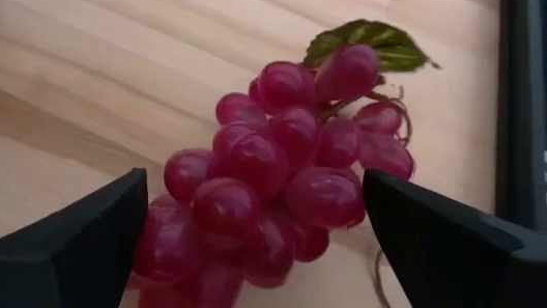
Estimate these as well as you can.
can u tell if the red fruit at x=225, y=202 is left or right of gripper
Left.

